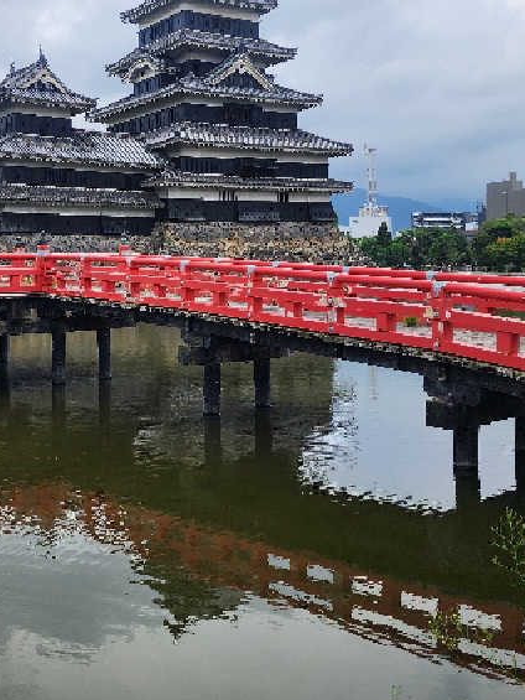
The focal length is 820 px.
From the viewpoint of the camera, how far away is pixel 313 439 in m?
17.5

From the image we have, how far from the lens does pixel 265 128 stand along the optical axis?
145ft

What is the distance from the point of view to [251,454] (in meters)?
16.3

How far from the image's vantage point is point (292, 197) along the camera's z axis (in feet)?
149

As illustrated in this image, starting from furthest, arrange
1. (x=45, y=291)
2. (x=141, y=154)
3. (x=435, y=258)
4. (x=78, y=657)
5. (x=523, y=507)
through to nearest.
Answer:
1. (x=435, y=258)
2. (x=141, y=154)
3. (x=45, y=291)
4. (x=523, y=507)
5. (x=78, y=657)

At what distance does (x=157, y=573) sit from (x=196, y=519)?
86.0 inches

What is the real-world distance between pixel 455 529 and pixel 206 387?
7885mm

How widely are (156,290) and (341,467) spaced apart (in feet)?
18.9

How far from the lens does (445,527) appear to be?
12.3 m

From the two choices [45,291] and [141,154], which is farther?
[141,154]

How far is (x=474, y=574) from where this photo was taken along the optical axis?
10.6 m

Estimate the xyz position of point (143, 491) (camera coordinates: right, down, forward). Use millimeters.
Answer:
(-1999, 2329, 13776)

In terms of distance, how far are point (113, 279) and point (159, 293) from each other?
3.94 ft

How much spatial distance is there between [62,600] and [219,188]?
1369 inches

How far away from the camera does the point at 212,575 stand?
10.3 metres

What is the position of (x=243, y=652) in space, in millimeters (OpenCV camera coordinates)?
(-211, 2946, 8380)

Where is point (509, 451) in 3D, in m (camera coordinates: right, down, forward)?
(4.65, 1.89, 16.53)

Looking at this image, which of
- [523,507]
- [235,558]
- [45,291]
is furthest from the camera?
[45,291]

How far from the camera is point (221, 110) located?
4246 cm

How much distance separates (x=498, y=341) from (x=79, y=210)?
30869 mm

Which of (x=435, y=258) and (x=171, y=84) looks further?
(x=435, y=258)

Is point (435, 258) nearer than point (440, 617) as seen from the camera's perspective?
No

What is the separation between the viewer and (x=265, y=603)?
31.3 feet
